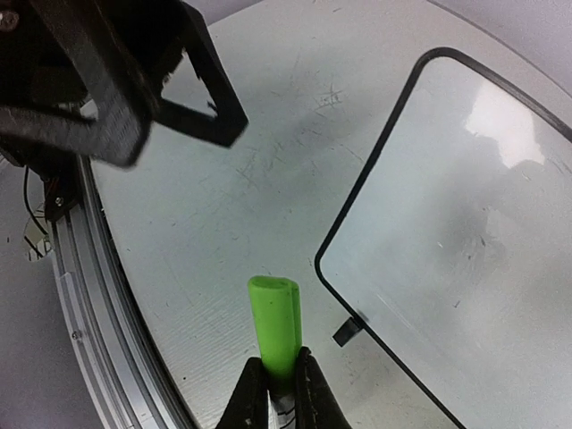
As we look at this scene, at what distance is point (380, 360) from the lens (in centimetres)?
24.9

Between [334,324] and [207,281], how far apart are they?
0.449 feet

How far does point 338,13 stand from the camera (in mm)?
484

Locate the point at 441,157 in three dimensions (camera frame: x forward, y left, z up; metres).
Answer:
(0.159, -0.093, 0.033)

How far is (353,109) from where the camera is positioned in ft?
1.226

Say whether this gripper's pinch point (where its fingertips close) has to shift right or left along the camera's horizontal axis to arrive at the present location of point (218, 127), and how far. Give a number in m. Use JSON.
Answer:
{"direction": "left", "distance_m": 0.031}

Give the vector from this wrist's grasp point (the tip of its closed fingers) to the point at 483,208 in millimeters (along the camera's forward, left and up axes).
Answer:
(53, -112, 55)

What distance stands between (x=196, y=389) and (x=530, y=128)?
33.5 centimetres

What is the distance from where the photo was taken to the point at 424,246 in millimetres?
184

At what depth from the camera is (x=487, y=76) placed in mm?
122

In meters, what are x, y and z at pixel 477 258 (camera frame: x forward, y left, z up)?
(0.156, -0.118, -0.026)

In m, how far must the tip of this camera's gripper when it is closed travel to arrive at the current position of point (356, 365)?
0.191

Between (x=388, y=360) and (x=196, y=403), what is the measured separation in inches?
7.45

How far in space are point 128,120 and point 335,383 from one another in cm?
26.6

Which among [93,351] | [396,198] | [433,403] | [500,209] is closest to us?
[500,209]

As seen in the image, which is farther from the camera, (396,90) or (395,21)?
(395,21)

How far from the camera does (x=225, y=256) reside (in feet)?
1.052

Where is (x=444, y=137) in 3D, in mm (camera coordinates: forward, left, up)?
(153, -94, 44)

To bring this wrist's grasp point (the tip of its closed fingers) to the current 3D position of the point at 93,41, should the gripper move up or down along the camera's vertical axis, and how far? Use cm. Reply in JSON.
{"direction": "up", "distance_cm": 9.4}

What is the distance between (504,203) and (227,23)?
0.596m

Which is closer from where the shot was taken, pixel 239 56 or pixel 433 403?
pixel 433 403

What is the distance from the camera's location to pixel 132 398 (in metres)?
0.259

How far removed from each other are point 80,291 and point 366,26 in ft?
1.963

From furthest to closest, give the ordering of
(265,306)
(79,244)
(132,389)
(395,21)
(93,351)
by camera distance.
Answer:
(395,21) → (79,244) → (93,351) → (132,389) → (265,306)

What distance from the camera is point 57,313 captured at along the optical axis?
0.317 meters

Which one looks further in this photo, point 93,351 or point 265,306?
point 93,351

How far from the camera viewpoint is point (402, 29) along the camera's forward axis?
437mm
